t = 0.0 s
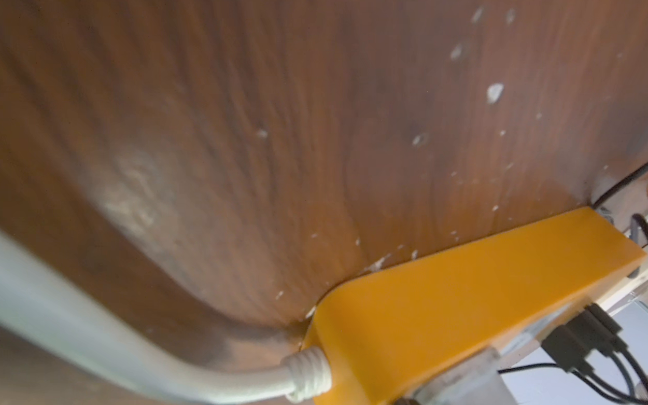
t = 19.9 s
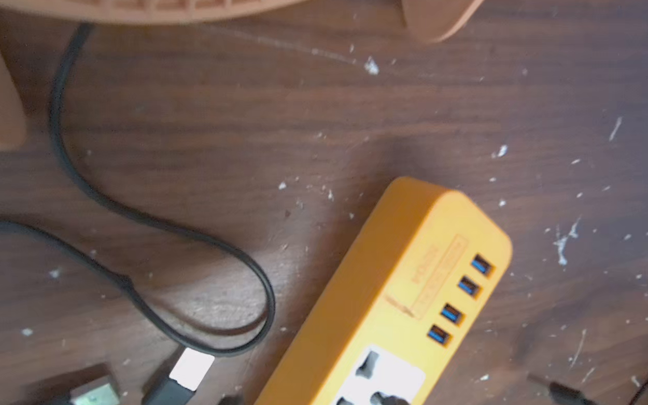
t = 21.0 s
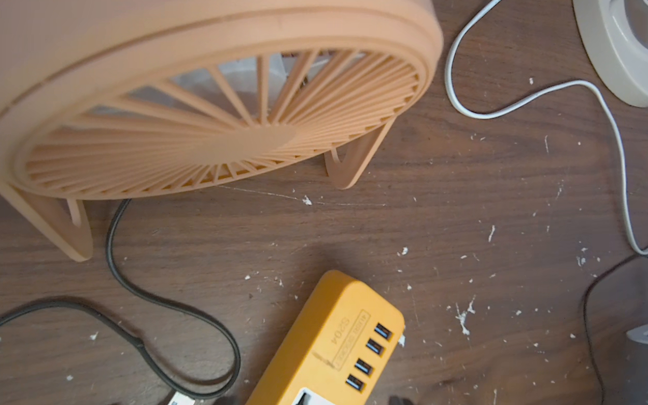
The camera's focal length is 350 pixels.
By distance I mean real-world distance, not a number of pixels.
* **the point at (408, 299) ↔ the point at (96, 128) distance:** 0.226 m
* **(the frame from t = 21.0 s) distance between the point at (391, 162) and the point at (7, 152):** 0.209 m
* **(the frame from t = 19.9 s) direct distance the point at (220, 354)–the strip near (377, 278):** 0.067 m
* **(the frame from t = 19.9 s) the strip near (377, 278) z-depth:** 0.134 m
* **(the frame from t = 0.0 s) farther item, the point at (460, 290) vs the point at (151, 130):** the point at (460, 290)
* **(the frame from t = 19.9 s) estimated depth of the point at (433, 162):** 0.165 m
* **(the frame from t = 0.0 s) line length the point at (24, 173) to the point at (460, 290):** 0.113 m
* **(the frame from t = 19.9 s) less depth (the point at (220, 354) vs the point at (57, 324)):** the point at (57, 324)
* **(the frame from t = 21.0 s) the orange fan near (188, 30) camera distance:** 0.059 m
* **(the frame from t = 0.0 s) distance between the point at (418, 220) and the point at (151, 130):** 0.075 m
